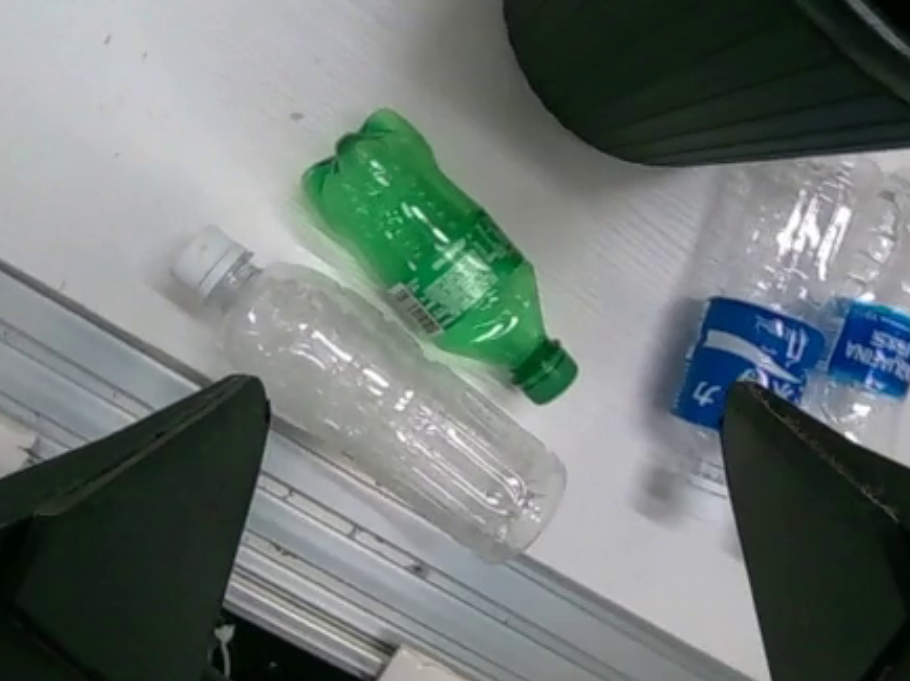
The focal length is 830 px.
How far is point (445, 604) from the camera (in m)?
0.445
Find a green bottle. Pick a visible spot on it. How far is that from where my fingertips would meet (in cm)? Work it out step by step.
Where the fingertips would meet: pixel (489, 398), depth ≈ 14.9 cm
Green bottle: pixel (382, 198), depth ≈ 37.3 cm
Forward = object depth - fingertip depth = 37.3 - 14.9 = 22.4 cm
Right of the fingertips ≈ -5.6 cm
Down from the fingertips ≈ -6.5 cm
Total distance = √(forward² + right² + down²) = √(22.4² + (-5.6)² + (-6.5)²) = 24.0 cm
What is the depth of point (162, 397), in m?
0.405
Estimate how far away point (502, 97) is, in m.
0.436
